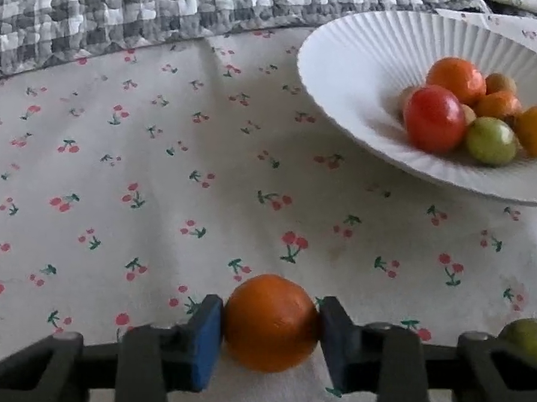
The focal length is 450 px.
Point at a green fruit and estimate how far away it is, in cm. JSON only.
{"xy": [492, 143], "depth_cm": 22.4}
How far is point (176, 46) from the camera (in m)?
0.344
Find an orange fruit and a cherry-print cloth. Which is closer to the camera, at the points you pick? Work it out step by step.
Orange fruit: at (272, 326), depth ~ 13.4 cm
Cherry-print cloth: at (90, 197), depth ~ 23.1 cm
Compare the depths: 13.4 < 23.1
Closer: orange fruit
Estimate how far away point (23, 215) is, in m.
0.221
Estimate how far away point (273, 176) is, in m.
0.242
